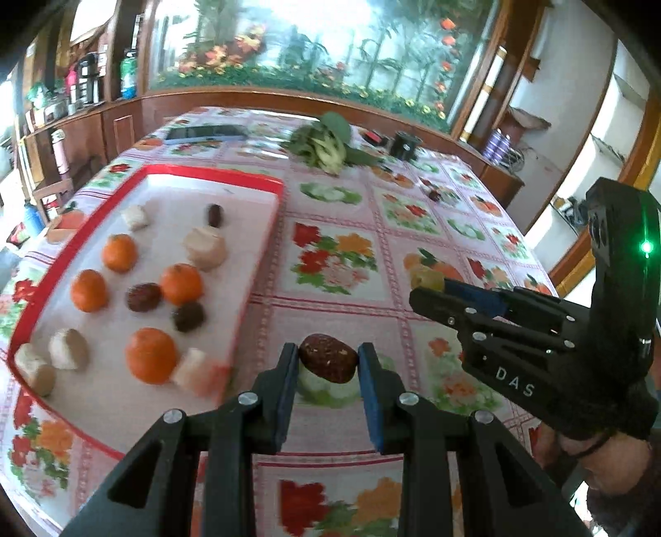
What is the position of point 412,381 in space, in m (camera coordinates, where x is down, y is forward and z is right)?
(0.078, 0.185, 0.068)

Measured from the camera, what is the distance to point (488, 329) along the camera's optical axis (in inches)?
4.18

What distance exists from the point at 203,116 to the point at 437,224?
57.6 centimetres

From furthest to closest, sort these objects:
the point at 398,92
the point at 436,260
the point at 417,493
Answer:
the point at 398,92
the point at 436,260
the point at 417,493

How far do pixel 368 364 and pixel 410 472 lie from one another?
0.054 meters

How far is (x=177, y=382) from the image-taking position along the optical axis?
0.401ft

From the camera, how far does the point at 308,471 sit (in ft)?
0.415

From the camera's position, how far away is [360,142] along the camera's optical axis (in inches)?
20.94

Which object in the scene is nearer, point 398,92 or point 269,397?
point 269,397

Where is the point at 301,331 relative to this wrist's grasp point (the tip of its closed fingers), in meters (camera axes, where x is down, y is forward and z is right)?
(0.001, 0.063, -0.019)

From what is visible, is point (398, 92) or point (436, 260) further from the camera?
point (398, 92)

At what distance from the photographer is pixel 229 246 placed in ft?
0.743

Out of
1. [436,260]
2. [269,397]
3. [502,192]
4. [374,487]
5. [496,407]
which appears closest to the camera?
[269,397]

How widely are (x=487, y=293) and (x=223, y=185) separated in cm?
29.5

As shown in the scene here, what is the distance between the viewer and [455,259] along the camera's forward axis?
0.312 meters

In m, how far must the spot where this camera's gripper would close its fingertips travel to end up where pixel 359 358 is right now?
0.021

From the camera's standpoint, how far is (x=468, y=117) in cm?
107.9

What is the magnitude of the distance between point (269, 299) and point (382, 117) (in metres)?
1.281

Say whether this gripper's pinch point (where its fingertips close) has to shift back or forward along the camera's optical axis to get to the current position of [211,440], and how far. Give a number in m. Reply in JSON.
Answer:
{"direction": "back", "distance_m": 0.074}

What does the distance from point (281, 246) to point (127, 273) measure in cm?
15.4

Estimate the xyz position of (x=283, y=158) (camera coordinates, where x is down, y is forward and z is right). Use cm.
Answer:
(-20.6, 37.6, -7.2)

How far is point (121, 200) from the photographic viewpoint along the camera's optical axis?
21.6 cm

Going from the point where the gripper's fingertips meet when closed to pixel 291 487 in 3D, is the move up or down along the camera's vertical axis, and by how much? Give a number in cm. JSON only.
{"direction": "down", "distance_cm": 8.8}

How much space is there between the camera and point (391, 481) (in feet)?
0.423

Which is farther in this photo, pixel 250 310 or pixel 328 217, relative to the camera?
pixel 328 217

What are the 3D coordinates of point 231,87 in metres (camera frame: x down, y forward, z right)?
(-0.971, 0.904, -0.470)

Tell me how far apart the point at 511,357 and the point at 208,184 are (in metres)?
0.330
